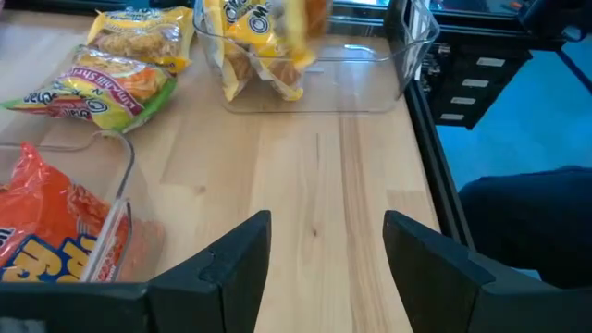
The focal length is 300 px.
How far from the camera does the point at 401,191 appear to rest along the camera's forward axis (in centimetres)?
32.0

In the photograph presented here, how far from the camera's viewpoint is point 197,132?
0.350 meters

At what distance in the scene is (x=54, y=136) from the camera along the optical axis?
333 millimetres

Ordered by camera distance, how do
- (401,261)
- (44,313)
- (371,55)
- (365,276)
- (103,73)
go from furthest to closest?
(371,55) → (103,73) → (365,276) → (401,261) → (44,313)

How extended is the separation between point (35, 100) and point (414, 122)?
42.7 cm

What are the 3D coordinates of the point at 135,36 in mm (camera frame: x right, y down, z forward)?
(-212, -173, 385)

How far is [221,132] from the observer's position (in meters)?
0.352

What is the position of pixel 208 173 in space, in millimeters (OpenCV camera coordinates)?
(-96, 4, 318)

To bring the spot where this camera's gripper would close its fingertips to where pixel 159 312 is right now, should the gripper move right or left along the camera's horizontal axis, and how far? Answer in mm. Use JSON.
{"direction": "left", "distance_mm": 28}

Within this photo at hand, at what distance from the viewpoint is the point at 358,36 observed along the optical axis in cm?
48.9

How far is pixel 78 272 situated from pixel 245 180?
16.2 centimetres

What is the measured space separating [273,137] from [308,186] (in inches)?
3.06

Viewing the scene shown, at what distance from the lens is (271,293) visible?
10.03 inches

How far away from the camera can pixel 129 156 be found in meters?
0.323

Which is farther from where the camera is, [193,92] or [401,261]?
[193,92]

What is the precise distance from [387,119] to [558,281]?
426 millimetres

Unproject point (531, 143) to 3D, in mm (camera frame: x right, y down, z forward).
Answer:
(1191, -133, 1514)

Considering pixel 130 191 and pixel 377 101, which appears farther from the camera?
pixel 377 101

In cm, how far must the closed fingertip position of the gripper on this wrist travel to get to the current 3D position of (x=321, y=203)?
19.7

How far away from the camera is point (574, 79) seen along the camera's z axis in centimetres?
190.2

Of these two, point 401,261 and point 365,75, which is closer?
point 401,261

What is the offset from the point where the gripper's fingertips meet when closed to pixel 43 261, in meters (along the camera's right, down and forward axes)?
(-0.159, 0.034, 0.063)

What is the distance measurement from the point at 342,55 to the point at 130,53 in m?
0.296

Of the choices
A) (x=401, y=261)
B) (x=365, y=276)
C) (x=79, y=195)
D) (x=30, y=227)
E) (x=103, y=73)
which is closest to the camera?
(x=401, y=261)

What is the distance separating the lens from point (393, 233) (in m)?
0.096

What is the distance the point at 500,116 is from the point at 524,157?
29.0 cm

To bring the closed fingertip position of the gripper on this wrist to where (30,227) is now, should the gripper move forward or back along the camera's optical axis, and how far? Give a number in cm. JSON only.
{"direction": "forward", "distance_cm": 6.2}
